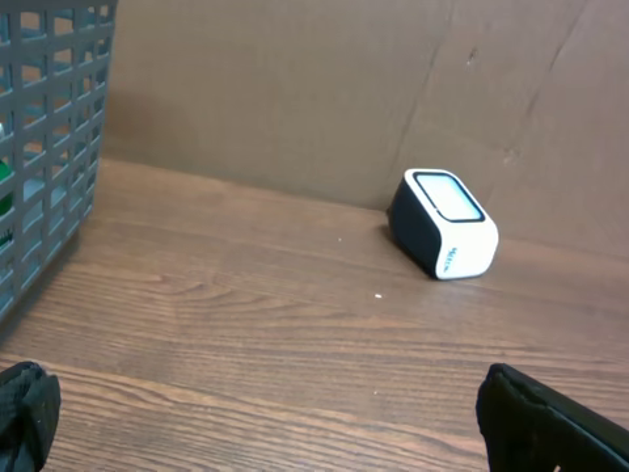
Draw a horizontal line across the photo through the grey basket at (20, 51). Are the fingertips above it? No.
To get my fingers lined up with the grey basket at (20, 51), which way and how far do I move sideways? From here, 11.4 centimeters left.
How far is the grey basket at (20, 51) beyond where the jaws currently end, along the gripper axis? Roughly 15.5 centimeters.
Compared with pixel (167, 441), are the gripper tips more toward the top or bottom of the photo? The gripper tips are nearer the top of the photo than pixel (167, 441).
